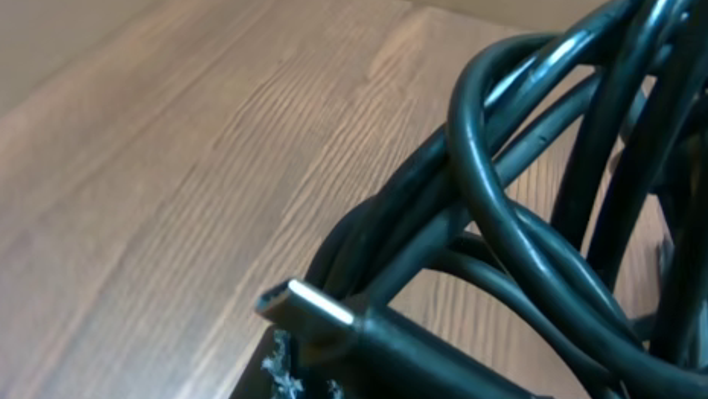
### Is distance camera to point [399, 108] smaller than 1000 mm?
Yes.

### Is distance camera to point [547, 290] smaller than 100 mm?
Yes.

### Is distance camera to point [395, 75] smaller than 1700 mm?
Yes.

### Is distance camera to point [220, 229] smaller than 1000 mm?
Yes.

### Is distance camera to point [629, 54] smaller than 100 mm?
Yes.

